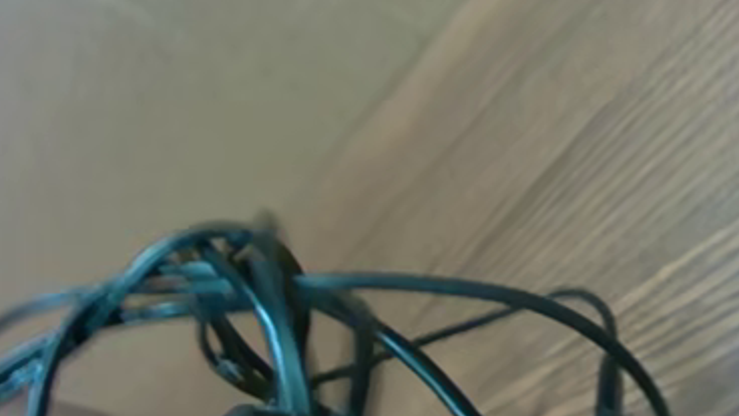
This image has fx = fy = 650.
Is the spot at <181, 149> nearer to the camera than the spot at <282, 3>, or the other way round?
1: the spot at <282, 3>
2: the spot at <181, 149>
1
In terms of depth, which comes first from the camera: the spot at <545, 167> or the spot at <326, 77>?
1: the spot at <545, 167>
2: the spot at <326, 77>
1
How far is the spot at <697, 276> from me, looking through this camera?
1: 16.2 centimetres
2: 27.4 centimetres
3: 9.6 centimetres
2
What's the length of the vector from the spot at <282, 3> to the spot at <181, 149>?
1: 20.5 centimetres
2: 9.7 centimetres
1
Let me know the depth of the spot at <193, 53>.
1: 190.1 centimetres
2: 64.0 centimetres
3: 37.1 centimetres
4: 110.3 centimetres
2
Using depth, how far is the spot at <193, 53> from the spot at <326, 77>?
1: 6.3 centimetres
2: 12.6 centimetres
2
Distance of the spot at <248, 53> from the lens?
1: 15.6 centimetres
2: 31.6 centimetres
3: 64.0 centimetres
3
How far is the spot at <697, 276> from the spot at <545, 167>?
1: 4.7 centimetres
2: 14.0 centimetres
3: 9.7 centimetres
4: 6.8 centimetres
2
